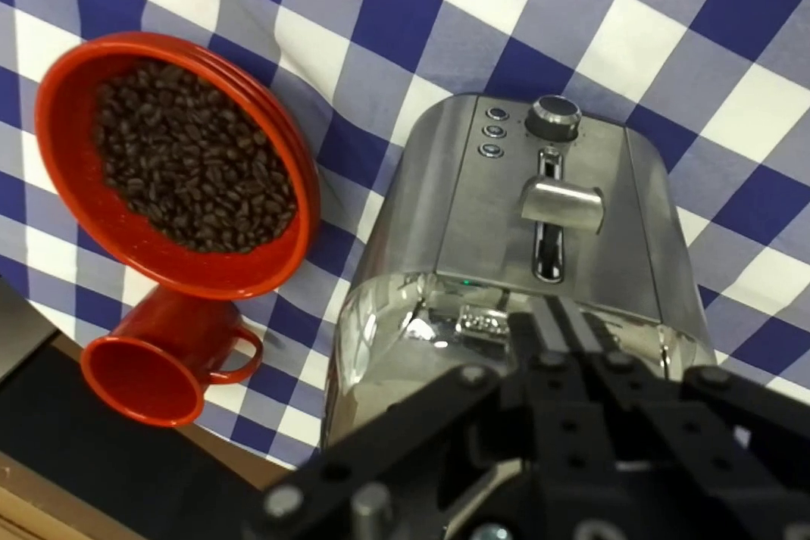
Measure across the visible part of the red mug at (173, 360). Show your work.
Actual span ≈ 8.1 cm
Edges: (131, 309), (203, 395)
Span in the image = √((203 - 131)² + (395 - 309)²) = 112 px
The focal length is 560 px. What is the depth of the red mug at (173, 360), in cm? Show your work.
Distance = focal length × actual span / span in the image = 560 × 8.1 / 112 = 40.5 cm
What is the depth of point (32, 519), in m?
0.743
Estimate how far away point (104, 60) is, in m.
0.292
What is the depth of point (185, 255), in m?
0.376
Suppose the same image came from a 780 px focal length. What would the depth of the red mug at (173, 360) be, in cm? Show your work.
Distance = focal length × actual span / span in the image = 780 × 8.1 / 112 = 56.4 cm
